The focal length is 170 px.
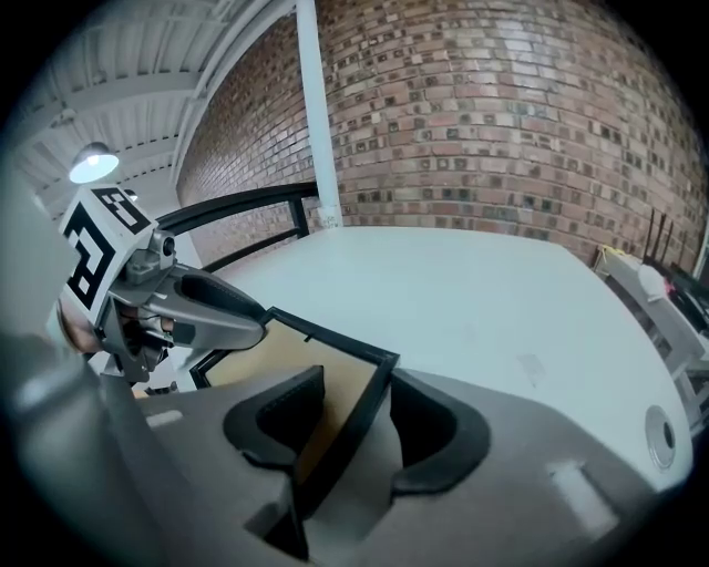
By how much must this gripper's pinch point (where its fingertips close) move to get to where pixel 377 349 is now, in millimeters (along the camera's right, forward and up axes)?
(21, 11, 7)

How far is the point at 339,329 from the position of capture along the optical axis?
17.1cm

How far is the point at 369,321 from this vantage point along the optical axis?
0.575 ft

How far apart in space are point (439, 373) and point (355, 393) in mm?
67

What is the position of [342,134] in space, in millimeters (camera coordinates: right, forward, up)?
(-73, 642, 729)

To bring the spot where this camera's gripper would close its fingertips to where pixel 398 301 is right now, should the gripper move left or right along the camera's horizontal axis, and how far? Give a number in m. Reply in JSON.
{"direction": "right", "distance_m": 0.056}

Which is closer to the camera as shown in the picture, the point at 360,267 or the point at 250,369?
the point at 250,369

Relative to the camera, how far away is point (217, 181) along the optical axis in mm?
1271

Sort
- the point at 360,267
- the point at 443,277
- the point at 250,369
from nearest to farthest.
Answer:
1. the point at 250,369
2. the point at 443,277
3. the point at 360,267

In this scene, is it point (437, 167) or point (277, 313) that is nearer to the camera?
point (277, 313)

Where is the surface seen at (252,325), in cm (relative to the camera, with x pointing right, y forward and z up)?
(-9.6, 13.6, -3.6)

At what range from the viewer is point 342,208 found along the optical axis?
86.7 cm

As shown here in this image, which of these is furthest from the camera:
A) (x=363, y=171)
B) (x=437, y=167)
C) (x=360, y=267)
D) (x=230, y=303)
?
(x=363, y=171)

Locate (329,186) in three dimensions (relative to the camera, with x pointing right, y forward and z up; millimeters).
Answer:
(-125, 668, 437)

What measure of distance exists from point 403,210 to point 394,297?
0.646 m

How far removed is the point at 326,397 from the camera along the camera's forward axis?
0.101 metres

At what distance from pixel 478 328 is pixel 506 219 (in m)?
0.669

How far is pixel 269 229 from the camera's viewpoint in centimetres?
120.1

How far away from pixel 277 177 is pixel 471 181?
3.623 ft

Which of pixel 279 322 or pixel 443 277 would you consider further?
pixel 443 277

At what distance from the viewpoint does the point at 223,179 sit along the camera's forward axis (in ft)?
3.992

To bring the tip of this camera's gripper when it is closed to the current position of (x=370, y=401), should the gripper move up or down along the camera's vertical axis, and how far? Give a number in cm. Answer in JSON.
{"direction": "down", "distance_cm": 2.3}

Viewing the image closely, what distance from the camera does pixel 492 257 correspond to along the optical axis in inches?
10.65

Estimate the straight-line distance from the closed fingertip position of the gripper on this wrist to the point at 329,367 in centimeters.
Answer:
1.7

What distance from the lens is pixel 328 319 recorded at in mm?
185

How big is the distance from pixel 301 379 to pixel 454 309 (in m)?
0.168

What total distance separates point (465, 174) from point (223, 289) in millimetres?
798
